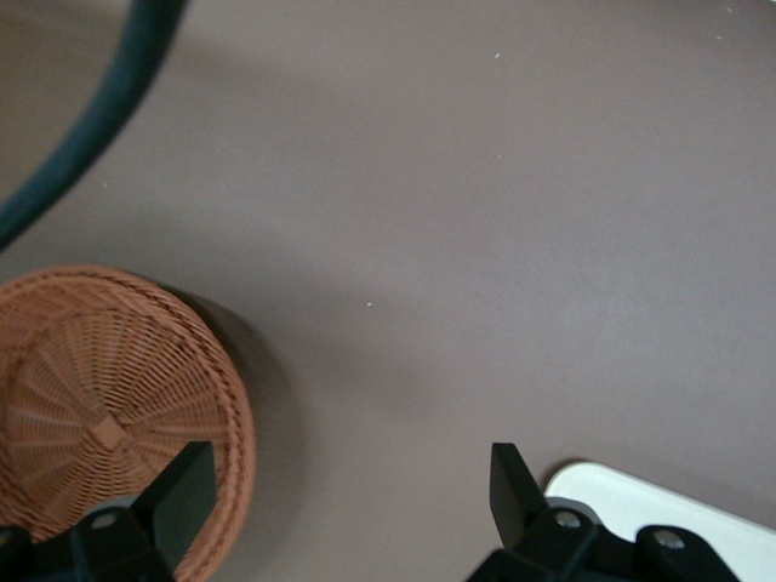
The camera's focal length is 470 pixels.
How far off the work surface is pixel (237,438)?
5.8cm.
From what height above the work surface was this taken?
40.6cm.
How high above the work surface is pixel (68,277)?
5.7cm.
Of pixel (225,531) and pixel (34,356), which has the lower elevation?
Pixel (34,356).
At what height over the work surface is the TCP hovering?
24.6cm.
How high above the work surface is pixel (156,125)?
0.0cm.
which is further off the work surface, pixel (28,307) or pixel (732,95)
Pixel (28,307).
